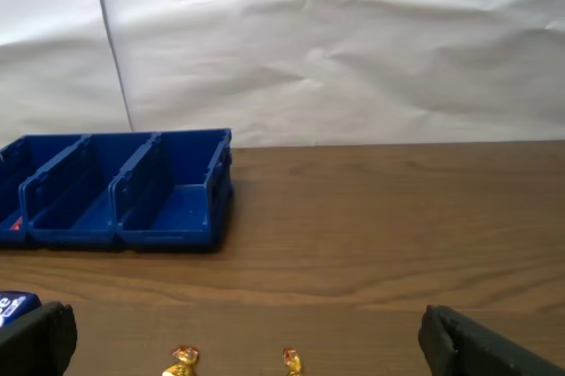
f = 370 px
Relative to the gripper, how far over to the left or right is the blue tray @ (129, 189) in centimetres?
13.5 left
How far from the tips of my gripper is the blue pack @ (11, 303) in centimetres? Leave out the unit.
30.5
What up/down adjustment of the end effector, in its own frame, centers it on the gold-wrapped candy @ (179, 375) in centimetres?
16.7 down
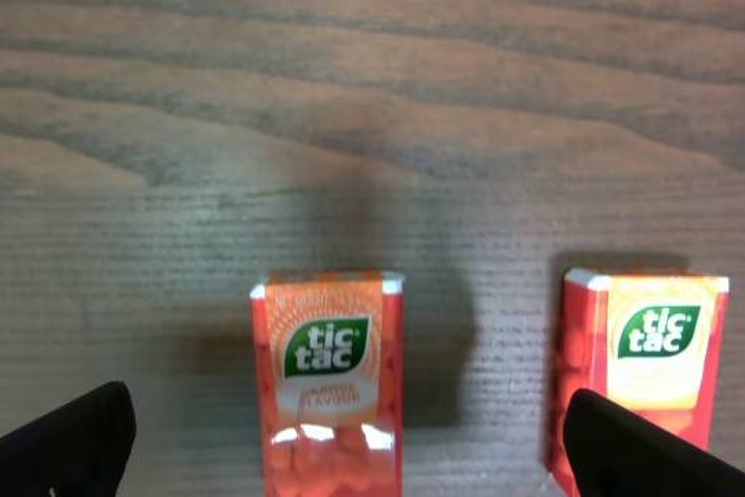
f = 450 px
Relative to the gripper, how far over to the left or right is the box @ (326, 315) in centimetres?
0.5 left
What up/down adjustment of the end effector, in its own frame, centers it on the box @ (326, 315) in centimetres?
1.2 up
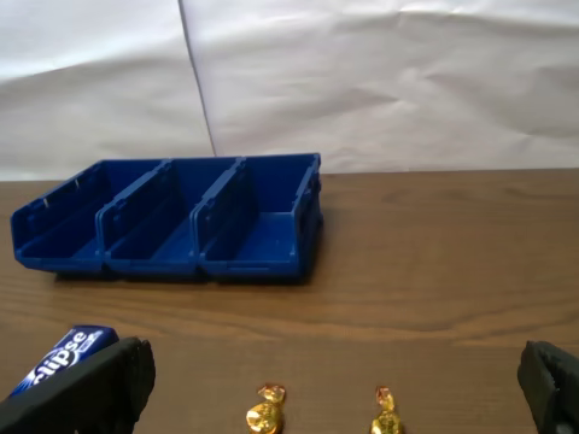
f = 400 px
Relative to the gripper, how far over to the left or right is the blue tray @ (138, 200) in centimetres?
22.9 left
